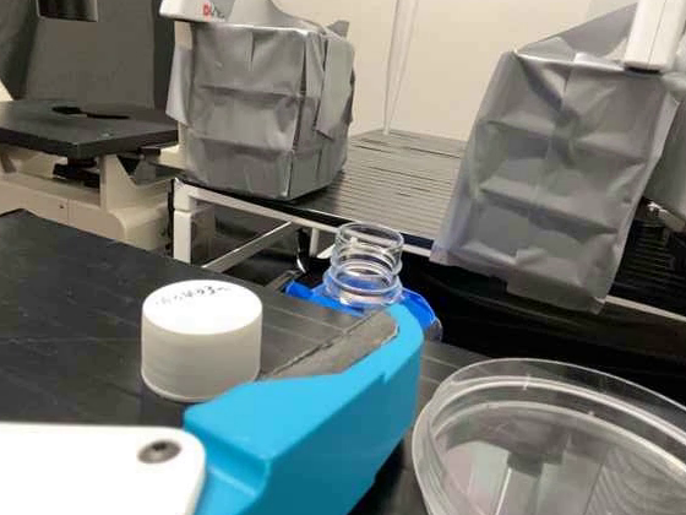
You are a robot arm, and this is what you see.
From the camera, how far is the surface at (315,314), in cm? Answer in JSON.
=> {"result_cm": 23.0}
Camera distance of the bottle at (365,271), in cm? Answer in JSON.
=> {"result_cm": 25.4}
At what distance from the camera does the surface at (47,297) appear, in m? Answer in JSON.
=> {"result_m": 0.220}
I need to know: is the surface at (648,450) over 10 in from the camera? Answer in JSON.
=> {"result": false}
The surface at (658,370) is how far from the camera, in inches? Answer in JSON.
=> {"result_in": 20.7}
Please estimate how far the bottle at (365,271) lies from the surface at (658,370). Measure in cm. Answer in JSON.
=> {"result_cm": 41.2}
